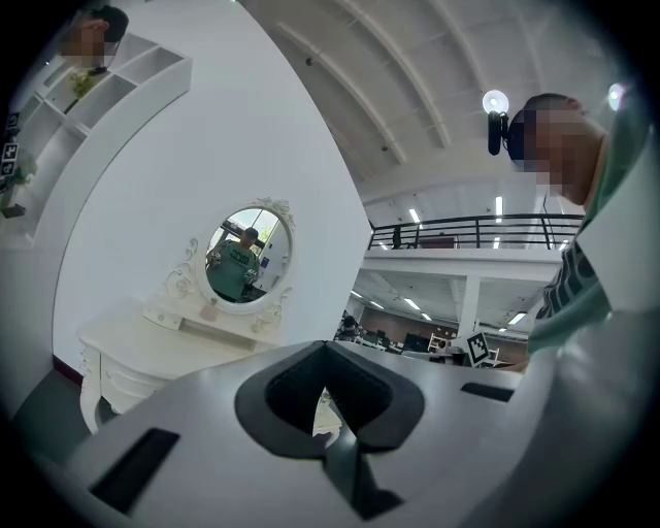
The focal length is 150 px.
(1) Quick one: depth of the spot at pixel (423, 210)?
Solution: 4.68m
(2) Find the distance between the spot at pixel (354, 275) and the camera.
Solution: 1.42m
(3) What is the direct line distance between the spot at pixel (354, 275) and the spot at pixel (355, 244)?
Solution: 0.28m
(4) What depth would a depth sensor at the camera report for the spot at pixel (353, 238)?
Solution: 1.38m
